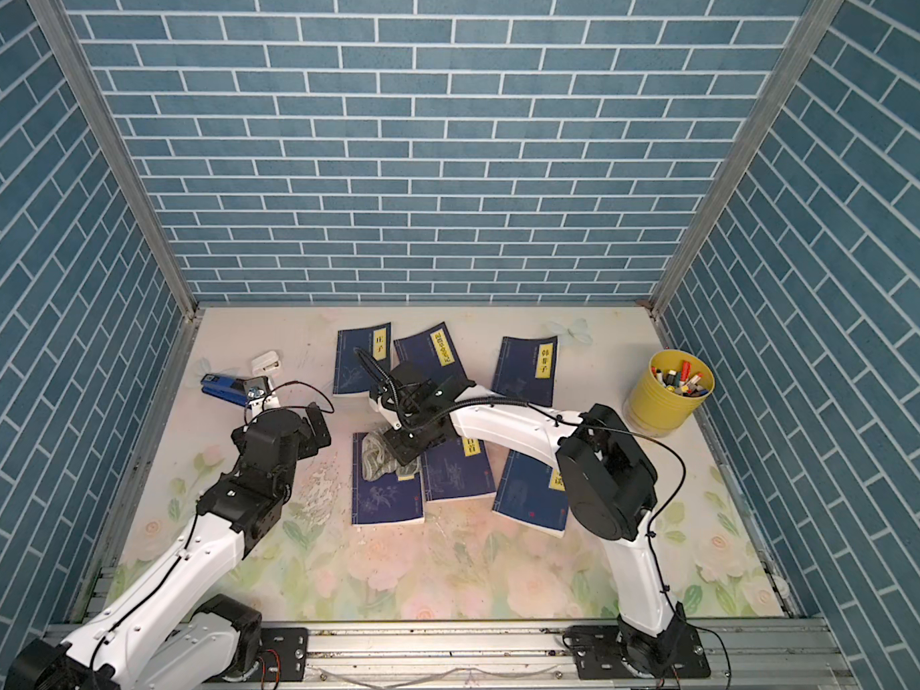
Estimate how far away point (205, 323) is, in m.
1.207
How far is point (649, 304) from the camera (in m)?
1.264
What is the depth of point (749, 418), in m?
0.953
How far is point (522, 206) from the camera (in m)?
1.054
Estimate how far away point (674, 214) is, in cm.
107.1
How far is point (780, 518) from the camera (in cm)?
88.3
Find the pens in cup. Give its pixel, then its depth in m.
(684, 382), 0.955 m
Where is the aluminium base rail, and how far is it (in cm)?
(789, 661), 76.0 cm
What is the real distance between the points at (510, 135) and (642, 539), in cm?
72.6
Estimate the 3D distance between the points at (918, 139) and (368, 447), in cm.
91.4
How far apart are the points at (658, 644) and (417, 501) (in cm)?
40.9
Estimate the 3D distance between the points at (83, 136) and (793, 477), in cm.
137.3
